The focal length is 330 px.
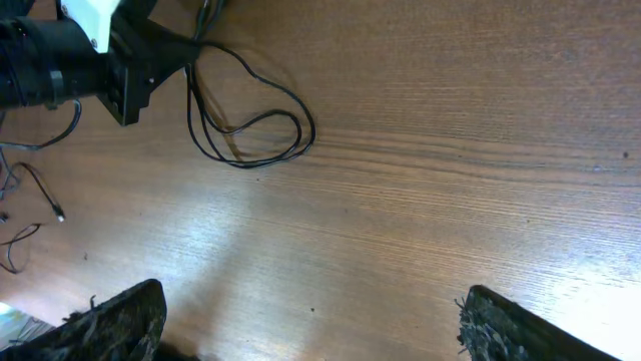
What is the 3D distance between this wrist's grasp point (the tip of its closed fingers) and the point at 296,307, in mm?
302

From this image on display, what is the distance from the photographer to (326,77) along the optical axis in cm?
29.2

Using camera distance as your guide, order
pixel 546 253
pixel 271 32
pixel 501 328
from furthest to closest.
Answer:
1. pixel 271 32
2. pixel 546 253
3. pixel 501 328

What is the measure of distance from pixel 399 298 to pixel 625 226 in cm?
18.4

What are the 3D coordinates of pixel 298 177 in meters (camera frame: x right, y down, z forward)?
(-0.019, -0.001, 0.329)

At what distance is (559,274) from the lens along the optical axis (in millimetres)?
252

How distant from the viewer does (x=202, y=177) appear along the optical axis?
15.16 inches

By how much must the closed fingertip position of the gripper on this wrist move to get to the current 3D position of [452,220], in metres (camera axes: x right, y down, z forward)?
(0.115, 0.000, 0.181)

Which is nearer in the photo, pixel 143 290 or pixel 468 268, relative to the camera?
pixel 143 290

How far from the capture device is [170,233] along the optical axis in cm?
43.6

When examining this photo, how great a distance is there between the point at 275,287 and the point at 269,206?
0.330ft

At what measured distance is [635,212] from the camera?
0.731 feet

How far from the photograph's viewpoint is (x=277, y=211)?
351 mm

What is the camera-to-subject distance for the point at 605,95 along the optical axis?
0.703ft

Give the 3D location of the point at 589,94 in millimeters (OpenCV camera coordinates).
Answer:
(184, -57, 217)

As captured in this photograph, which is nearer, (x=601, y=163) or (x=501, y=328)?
(x=501, y=328)

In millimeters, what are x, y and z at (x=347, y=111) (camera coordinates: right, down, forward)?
(26, -60, 291)

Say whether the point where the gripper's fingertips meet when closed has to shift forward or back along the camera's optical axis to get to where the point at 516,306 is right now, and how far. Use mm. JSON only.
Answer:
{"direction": "back", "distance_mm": 18}

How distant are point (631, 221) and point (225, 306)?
419mm

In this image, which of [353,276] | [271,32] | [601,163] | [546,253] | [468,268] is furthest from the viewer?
[353,276]

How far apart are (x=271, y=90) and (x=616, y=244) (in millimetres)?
304

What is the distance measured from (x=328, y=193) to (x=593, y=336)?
0.797 ft

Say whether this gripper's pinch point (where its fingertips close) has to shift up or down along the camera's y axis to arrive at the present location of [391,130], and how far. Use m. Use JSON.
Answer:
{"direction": "up", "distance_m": 0.076}

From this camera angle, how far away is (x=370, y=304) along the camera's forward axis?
1.088ft

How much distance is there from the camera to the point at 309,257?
348 mm

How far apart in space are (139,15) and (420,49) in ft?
0.76

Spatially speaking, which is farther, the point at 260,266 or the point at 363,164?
the point at 260,266
